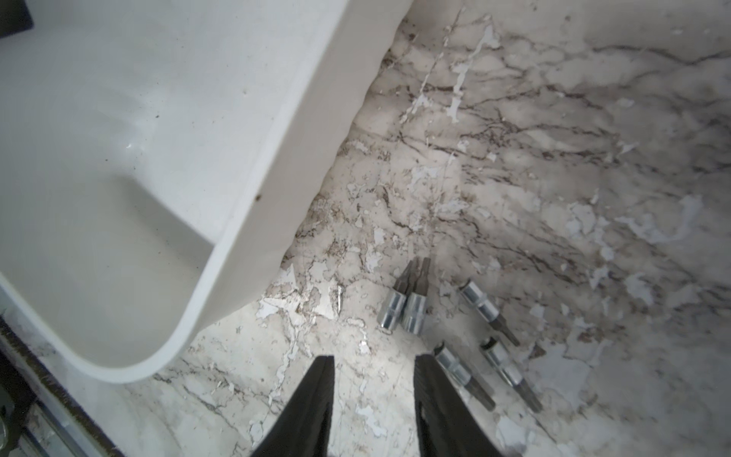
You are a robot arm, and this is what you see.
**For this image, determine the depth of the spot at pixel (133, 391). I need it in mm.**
Approximately 182 mm.

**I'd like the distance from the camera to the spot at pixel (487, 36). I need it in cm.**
Approximately 12.0 cm.

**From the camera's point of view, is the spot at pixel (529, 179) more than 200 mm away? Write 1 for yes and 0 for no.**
0

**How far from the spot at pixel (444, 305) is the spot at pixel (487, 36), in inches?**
Approximately 4.8 in.

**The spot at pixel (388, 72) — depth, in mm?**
Approximately 131 mm.

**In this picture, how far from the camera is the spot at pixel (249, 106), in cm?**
Approximately 15.1 cm.

